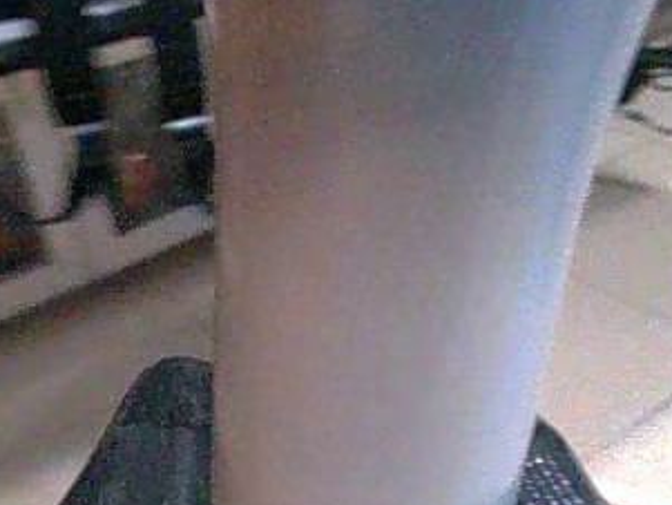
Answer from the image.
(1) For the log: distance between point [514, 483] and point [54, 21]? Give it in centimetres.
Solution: 57 cm
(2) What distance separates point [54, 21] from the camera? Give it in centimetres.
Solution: 58 cm
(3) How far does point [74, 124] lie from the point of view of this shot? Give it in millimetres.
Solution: 595 mm
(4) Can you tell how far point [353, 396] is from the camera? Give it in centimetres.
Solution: 6 cm
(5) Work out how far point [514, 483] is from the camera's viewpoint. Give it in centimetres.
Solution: 6 cm
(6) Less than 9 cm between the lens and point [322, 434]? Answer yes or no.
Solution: Yes
